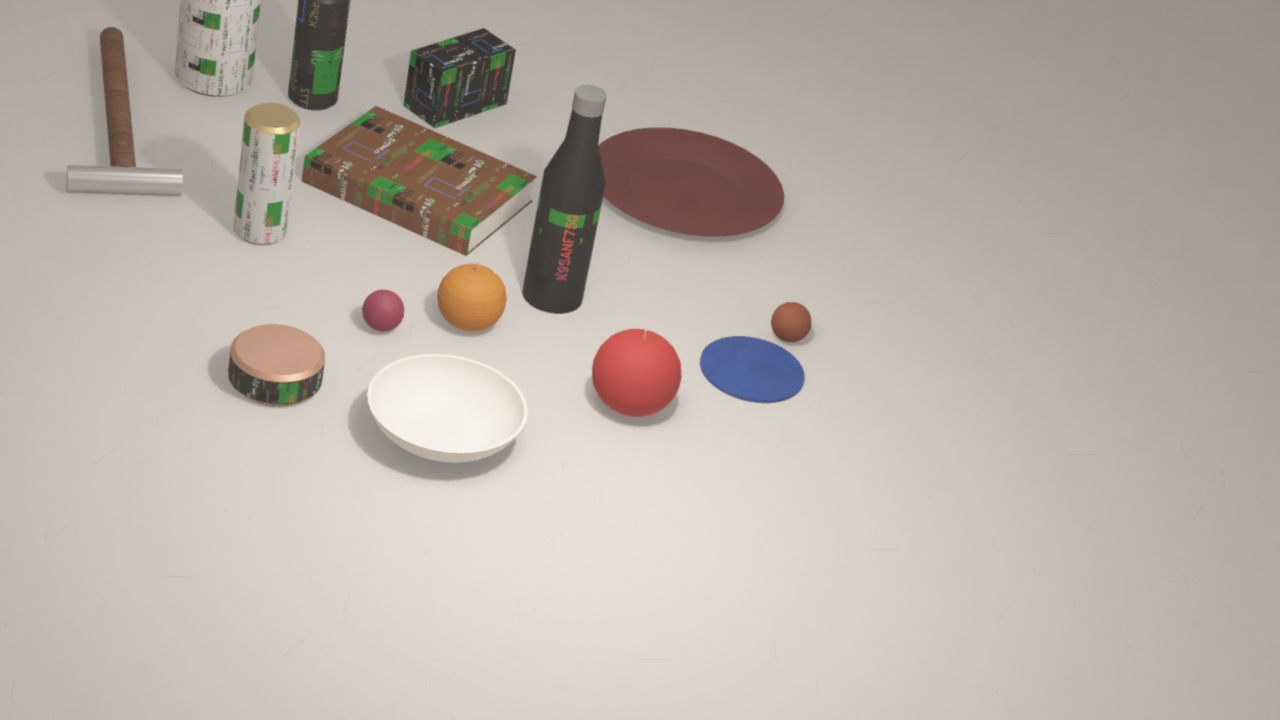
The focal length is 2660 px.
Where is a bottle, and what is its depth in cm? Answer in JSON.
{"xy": [568, 211], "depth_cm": 250.1}
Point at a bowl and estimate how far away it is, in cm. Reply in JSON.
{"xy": [446, 407], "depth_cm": 241.2}
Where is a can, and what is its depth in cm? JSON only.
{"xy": [276, 365], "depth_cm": 236.7}
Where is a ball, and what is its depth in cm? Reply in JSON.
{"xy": [791, 322], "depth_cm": 257.3}
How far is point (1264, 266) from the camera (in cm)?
287.6
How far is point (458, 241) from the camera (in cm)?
261.8
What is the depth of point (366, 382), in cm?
242.8
